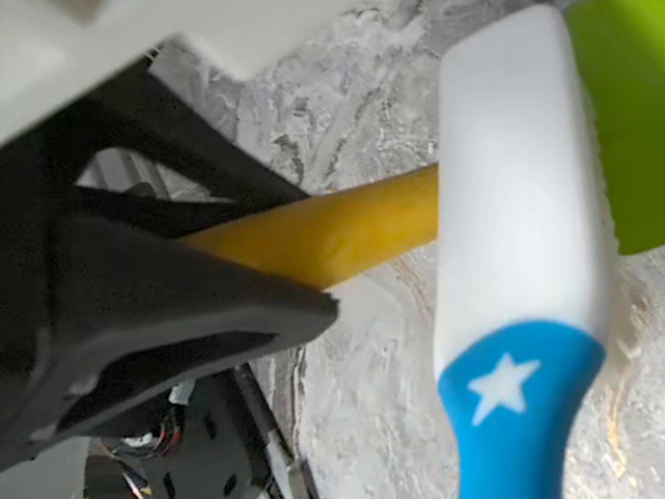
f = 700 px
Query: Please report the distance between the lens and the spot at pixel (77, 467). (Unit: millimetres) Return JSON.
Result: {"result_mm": 497}
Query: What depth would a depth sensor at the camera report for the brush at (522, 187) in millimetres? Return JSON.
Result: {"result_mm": 132}
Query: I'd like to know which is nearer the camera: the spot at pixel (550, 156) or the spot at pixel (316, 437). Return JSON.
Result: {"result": "spot at pixel (550, 156)"}
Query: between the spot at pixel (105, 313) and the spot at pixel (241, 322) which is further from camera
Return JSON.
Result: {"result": "spot at pixel (241, 322)"}
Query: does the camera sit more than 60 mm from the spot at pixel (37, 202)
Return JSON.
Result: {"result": true}
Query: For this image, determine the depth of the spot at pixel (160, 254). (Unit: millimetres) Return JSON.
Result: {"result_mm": 139}
